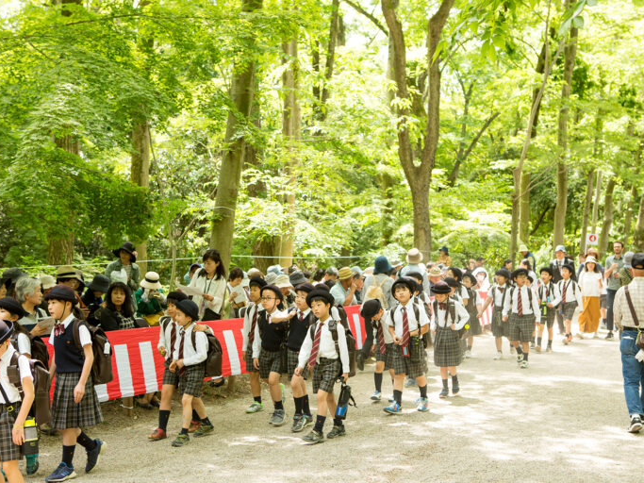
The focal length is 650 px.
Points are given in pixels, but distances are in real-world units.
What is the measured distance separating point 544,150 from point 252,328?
1754 centimetres

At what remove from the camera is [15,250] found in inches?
664

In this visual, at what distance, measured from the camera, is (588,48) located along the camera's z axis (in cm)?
2532

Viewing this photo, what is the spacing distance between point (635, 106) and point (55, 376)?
2459 cm

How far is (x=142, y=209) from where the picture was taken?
9.85 meters

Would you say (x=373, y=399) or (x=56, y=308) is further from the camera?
(x=373, y=399)

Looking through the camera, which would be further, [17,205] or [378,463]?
[17,205]

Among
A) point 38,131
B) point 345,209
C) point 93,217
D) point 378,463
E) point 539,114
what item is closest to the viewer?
point 378,463

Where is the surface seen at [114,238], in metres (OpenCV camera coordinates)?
(-3.06, -0.05, 9.72)

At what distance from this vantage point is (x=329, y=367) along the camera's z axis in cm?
757

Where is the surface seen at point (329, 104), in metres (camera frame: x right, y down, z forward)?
(0.22, -3.93, 18.73)

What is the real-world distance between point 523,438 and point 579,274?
32.9ft

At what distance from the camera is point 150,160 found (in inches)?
816

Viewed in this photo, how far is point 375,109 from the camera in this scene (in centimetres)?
1797

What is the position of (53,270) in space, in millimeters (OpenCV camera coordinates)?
(-4939, 529, 12130)

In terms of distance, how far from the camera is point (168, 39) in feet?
32.7

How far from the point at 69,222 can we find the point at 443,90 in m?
28.9

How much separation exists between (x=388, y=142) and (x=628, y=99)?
9.91 meters

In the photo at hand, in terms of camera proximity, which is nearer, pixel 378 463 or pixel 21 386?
pixel 21 386

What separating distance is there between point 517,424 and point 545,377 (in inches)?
135

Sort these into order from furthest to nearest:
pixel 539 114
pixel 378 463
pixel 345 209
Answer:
pixel 539 114 > pixel 345 209 > pixel 378 463

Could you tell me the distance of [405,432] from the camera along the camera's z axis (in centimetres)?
791

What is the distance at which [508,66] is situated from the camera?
26.0m
